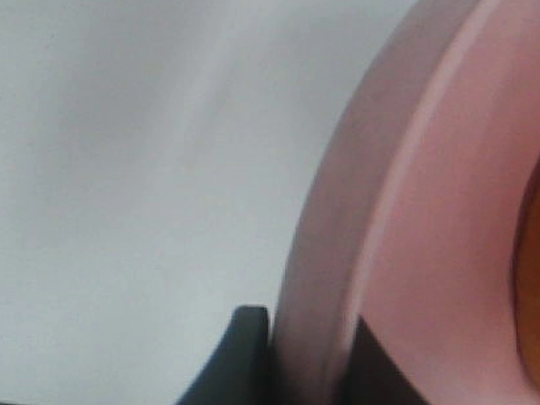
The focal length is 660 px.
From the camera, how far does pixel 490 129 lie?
152 millimetres

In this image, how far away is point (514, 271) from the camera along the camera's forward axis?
17.2 cm

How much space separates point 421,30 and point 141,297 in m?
0.183

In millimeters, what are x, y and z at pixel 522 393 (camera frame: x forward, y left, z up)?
(176, -67, -51)

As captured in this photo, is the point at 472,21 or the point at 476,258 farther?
the point at 476,258

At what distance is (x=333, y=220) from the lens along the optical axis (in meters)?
0.097

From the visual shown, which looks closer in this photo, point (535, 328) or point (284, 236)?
point (535, 328)

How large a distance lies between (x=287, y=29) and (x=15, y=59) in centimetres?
11.0

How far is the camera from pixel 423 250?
14.5 centimetres

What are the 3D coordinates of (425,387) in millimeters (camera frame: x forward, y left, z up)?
(151, -35, -42)

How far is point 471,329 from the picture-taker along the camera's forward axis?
0.162 m

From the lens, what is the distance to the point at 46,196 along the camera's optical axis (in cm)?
23.0

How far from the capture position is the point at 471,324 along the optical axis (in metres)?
0.162

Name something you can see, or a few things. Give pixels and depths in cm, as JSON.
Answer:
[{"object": "pink plate", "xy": [421, 261], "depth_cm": 14.5}]

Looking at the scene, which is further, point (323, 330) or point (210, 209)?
point (210, 209)

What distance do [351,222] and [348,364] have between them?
0.020 meters

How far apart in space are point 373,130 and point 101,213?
165mm

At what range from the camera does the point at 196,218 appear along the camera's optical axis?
10.45 inches
